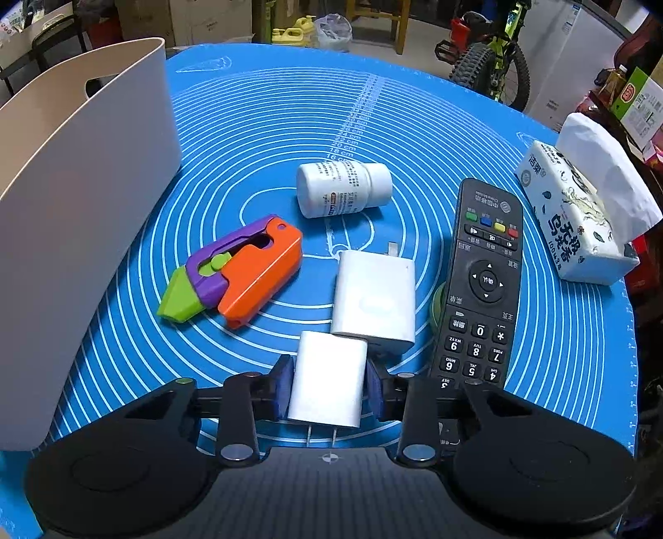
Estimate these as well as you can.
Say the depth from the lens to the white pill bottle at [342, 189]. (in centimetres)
Maybe 19.0 centimetres.

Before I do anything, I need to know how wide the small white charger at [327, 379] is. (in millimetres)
Around 30 millimetres, I'd say.

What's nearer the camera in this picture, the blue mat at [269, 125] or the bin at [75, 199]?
The bin is closest.

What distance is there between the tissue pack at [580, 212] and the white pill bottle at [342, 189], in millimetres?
approx 196 millimetres

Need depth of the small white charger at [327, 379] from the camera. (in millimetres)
The small white charger at [327, 379] sits about 130 millimetres away.

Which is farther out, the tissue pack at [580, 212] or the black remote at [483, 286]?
The tissue pack is the more distant one.

